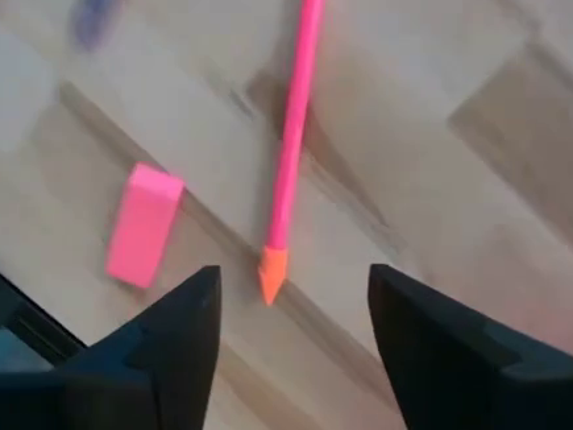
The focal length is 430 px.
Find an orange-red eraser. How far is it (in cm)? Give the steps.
Position in the image: (153, 194)
Edge pixels: (124, 280), (160, 171)
Apparent span = sqrt((160 - 124)^2 + (280 - 171)^2) = 115 px
True span ≈ 5.1 cm
Distance = focal length * true span / apparent span = 430 * 5.1 / 115 = 19.1 cm
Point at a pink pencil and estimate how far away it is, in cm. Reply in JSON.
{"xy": [275, 249], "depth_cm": 17.3}
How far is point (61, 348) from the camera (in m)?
0.204
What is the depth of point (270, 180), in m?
0.171
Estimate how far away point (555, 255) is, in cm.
16.6
